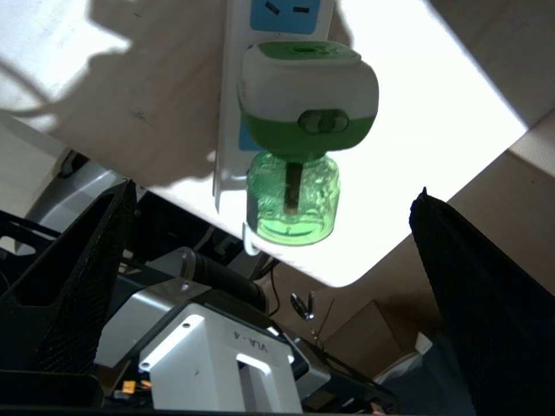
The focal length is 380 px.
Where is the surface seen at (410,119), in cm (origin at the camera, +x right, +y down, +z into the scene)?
(9.1, -6.1, 27.1)

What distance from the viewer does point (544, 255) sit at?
1438mm

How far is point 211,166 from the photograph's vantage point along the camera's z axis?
25.3 centimetres

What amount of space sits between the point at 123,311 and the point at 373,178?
0.320 metres

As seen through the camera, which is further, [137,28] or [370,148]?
[370,148]

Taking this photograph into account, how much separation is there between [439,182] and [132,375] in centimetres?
44.2

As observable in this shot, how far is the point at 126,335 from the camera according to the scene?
449 millimetres

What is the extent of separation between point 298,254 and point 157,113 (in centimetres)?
15.7

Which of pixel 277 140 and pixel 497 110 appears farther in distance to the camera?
pixel 497 110

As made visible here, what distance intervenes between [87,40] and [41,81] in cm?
3.5

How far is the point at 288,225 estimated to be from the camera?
0.173 meters

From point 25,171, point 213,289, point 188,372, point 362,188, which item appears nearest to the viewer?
point 362,188

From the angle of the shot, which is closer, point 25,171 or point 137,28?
point 137,28

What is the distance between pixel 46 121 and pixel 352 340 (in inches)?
51.74

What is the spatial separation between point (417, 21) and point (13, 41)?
0.229 metres

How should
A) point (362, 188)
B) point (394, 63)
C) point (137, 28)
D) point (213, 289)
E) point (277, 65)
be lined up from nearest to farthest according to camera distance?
point (277, 65), point (137, 28), point (394, 63), point (362, 188), point (213, 289)

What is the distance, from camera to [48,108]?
0.683ft

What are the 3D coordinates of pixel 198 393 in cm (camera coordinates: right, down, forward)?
(-8.9, 20.8, 41.2)

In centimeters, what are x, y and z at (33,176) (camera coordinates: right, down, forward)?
(-65.9, -8.5, 96.3)

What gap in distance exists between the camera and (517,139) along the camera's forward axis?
0.298 meters

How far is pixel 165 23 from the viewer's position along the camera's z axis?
0.200 metres

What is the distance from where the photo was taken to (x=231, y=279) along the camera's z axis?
589 millimetres

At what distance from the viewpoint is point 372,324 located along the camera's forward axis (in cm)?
131.3
